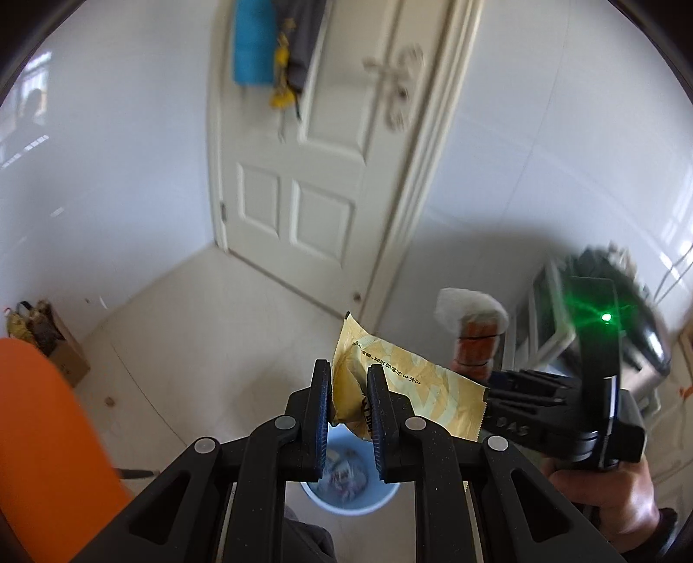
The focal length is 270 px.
<question>Is the distance from the camera to the surface at x=279, y=445 smaller than the distance from the camera to the surface at x=172, y=93?</question>
<answer>yes</answer>
<question>Is the distance from the camera to the surface at x=312, y=432 smaller than the distance from the camera to the surface at x=348, y=356?</question>
<answer>yes</answer>
<question>Is the distance from the camera to the surface at x=411, y=424 smaller than the distance from the camera to the surface at x=387, y=353?</question>
<answer>yes</answer>
